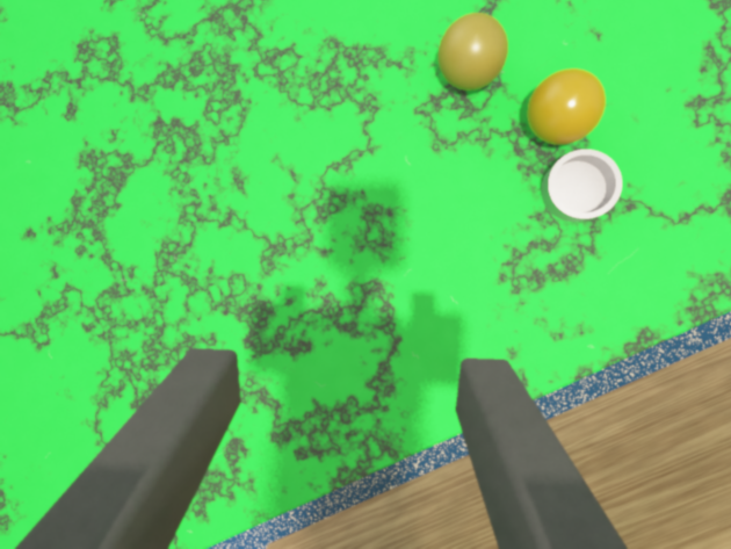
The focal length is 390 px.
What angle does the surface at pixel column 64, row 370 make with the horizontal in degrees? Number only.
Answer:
0
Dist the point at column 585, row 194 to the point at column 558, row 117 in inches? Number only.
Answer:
2.2
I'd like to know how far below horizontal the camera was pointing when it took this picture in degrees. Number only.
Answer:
82
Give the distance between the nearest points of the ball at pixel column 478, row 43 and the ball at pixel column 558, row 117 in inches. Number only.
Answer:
0.9
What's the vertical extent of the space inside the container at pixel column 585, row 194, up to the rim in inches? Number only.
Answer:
0.5
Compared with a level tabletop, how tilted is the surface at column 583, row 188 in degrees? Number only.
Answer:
0
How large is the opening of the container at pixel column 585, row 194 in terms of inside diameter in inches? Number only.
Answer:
1.4
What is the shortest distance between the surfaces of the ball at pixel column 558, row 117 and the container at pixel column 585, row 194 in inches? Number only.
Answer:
0.2
